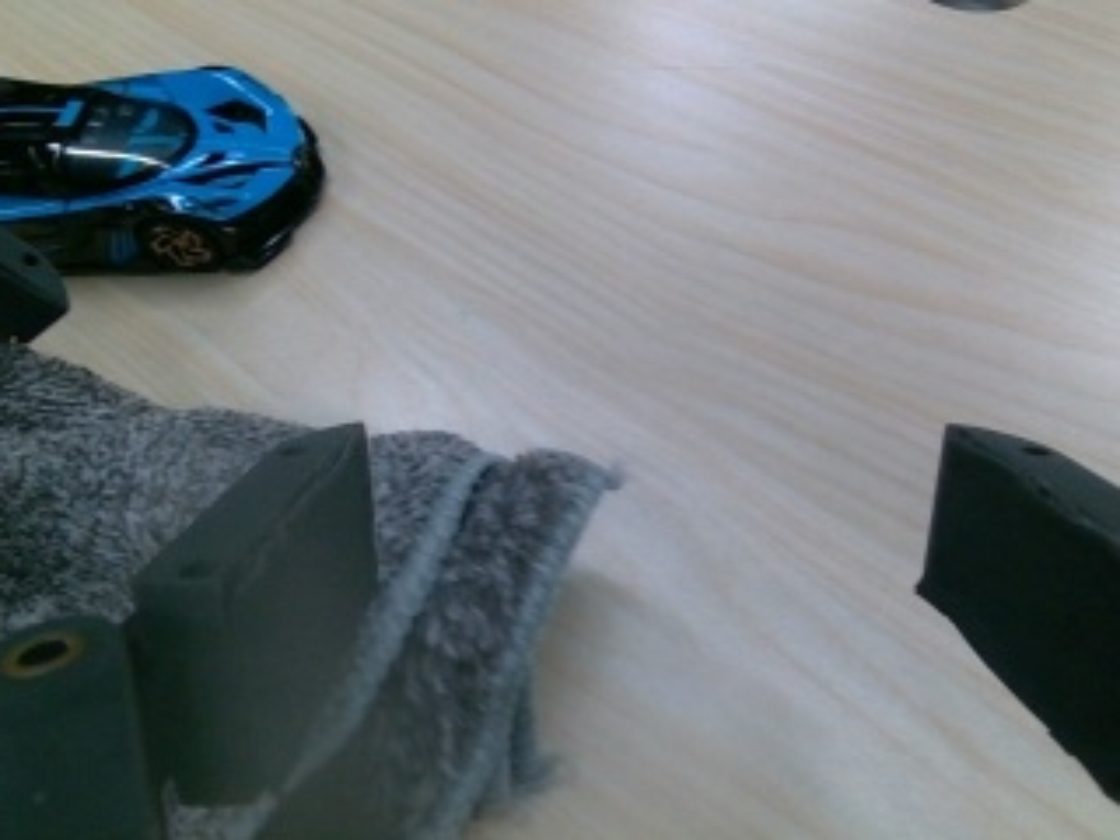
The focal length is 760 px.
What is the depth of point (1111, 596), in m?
0.065
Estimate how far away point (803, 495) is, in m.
0.181
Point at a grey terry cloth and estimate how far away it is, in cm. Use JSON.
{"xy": [26, 481], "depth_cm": 12.9}
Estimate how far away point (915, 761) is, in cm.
15.1
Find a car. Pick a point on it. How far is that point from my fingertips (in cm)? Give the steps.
Where the fingertips would meet: at (642, 477), depth ~ 11.2 cm
Car: at (148, 173), depth ~ 21.5 cm
Forward = object depth - fingertip depth = 21.5 - 11.2 = 10.3 cm
Right of the fingertips ~ -13.3 cm
Down from the fingertips ~ -7.9 cm
Total distance = sqrt(forward**2 + right**2 + down**2) = sqrt(10.3**2 + (-13.3)**2 + (-7.9)**2) = 18.6 cm
